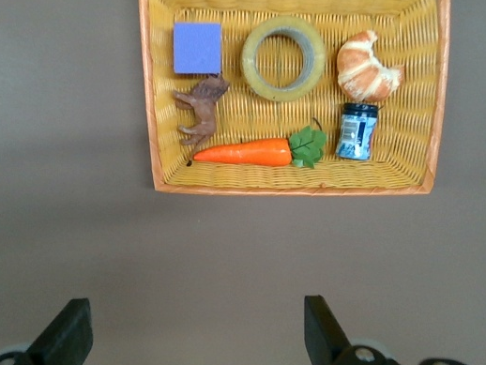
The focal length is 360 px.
Robot, how far forward along the tool axis is the croissant located at (365, 80) from your fingertips in cm? Tell me briefly. Close to 33.6 centimeters.
The tape located at (292, 27): how far in front of the fingers, along the direction the hand points in cm? Tell me briefly. Still 32.8 centimeters.
The tape located at (292, 27): left or right of the hand? Tell me briefly. Right!
is the croissant located at (365, 80) on the gripper's right side Yes.
